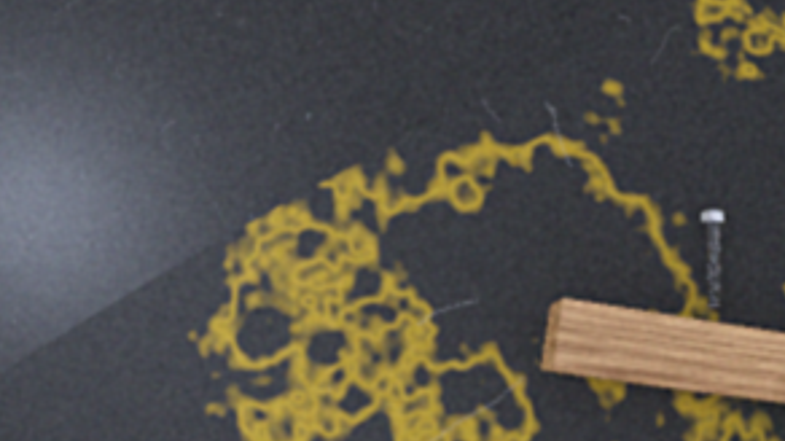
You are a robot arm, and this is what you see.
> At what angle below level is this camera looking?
Approximately 78°
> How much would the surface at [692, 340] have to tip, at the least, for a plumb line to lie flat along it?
Approximately 90°
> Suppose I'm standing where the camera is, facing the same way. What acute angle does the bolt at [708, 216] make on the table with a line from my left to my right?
Approximately 87°
